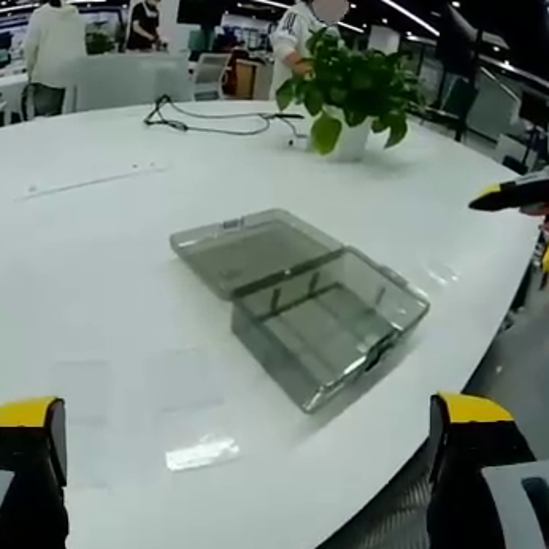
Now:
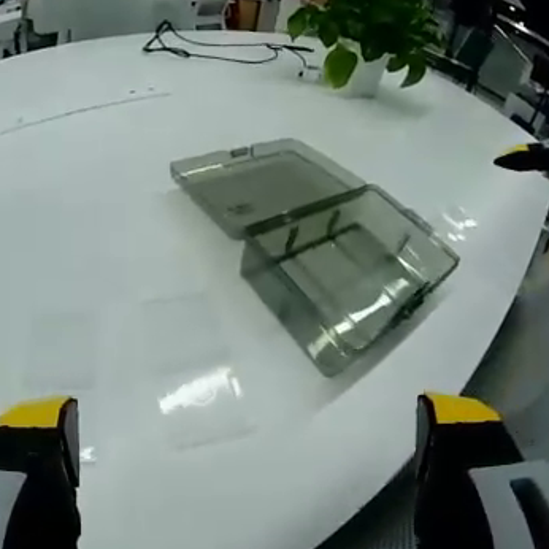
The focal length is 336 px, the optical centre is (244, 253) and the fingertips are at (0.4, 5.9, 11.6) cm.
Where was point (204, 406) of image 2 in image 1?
[199, 444]
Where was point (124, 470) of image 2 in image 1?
[127, 500]
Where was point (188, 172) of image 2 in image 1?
[185, 243]
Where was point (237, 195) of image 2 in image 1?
[228, 262]
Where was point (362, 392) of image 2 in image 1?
[341, 426]
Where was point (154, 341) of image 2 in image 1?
[156, 390]
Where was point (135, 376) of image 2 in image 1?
[137, 419]
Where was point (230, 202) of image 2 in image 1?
[222, 268]
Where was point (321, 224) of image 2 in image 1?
[302, 285]
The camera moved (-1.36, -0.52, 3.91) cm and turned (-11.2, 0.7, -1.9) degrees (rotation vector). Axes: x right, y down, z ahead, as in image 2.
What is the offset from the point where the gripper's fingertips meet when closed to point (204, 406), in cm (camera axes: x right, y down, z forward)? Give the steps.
Match in image 1: (199, 444)
Lens distortion: too large to triangulate
Depth ≈ 18.7 cm
Right of the camera ≈ -2.4 cm
Down from the camera ≈ 9.2 cm
From the fingertips = (right, down, depth) - fingertips = (-2.4, 9.2, 18.7) - (0.4, 5.9, 11.6) = (-2.8, 3.3, 7.1) cm
Between the fingers? no
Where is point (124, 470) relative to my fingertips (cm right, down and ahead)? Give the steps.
Match in image 1: (127, 500)
Lens distortion: too large to triangulate
Depth ≈ 15.0 cm
Right of the camera ≈ -6.7 cm
Down from the camera ≈ 12.1 cm
From the fingertips = (right, down, depth) - fingertips = (-6.7, 12.1, 15.0) - (0.4, 5.9, 11.6) = (-7.1, 6.2, 3.4) cm
Between the fingers? no
